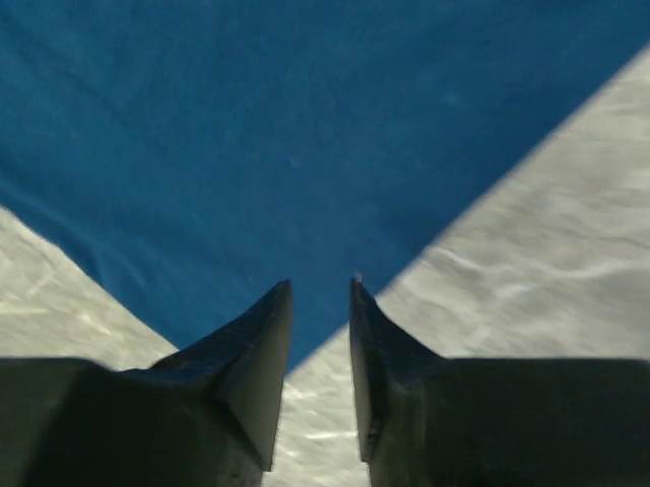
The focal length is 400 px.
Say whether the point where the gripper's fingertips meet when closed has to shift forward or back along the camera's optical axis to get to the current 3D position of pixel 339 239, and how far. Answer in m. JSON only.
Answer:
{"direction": "forward", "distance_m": 0.063}

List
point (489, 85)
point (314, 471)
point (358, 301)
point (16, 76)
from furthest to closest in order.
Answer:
1. point (314, 471)
2. point (16, 76)
3. point (489, 85)
4. point (358, 301)

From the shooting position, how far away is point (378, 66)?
17.1cm

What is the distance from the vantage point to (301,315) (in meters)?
0.238

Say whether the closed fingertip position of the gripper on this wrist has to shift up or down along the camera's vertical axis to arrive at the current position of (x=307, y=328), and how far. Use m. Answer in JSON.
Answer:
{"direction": "down", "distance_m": 0.034}

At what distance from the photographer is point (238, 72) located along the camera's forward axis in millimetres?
180

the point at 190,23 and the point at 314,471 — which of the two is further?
the point at 314,471

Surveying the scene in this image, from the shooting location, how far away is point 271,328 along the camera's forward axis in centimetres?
10.2

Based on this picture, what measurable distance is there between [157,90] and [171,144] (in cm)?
2.6

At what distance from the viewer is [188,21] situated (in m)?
0.172

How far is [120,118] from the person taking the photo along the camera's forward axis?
19.6 centimetres

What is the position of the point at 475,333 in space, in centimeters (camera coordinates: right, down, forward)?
(8.3, 5.4, 23.2)

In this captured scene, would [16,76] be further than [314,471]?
No

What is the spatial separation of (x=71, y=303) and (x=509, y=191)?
276 mm

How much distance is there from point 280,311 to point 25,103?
0.184 m

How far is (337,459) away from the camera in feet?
0.998

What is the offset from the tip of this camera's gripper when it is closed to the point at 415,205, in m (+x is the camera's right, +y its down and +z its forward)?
(0.047, -0.036, 0.049)

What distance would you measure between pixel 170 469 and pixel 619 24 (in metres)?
0.201

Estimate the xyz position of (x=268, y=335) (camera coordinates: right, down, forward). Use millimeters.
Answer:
(-16, 23, 97)

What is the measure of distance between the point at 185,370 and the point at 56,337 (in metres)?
0.275

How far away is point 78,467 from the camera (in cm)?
3.3

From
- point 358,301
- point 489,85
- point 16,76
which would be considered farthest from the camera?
point 16,76

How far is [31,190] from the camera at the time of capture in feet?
0.732

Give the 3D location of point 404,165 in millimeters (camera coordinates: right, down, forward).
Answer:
(34, -36, 190)

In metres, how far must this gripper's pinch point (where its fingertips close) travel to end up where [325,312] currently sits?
0.089

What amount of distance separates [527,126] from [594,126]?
29 mm

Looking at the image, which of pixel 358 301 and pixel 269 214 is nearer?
pixel 358 301
